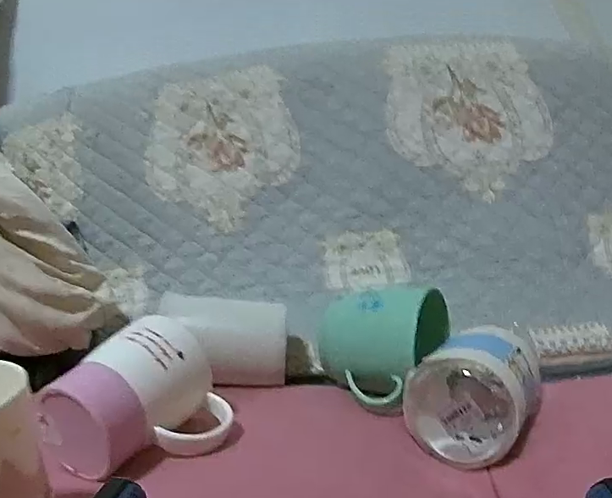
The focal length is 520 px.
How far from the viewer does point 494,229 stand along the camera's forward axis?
537 millimetres

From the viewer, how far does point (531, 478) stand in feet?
0.91

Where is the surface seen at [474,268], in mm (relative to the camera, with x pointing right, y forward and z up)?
(177, 530, -18)

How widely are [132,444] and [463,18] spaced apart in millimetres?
645

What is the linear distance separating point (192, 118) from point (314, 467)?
18.20 inches

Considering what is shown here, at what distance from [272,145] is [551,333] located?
1.215 feet

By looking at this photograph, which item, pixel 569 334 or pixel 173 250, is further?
pixel 173 250

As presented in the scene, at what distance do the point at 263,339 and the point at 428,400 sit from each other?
0.500 ft

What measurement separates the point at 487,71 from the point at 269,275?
0.35 m

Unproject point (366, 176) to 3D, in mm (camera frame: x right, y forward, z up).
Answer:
(66, 575, 81)

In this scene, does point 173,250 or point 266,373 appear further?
point 173,250

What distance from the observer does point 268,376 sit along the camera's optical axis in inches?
16.88

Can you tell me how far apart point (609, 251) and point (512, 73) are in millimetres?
238

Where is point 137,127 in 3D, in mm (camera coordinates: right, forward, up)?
(-218, 637, 160)

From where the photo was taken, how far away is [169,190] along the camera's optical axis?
61.7 centimetres

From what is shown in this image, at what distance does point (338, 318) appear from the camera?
42.0 centimetres

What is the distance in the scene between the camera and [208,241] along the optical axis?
23.47 inches

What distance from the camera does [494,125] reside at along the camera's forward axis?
1.831 feet

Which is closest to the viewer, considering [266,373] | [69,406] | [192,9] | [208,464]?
[69,406]

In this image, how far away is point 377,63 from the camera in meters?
0.59

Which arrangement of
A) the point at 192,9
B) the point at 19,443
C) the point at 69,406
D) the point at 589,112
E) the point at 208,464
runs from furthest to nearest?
the point at 192,9 → the point at 589,112 → the point at 208,464 → the point at 69,406 → the point at 19,443

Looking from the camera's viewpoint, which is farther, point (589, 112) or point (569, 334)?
point (589, 112)

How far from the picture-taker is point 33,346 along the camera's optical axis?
43.0 cm
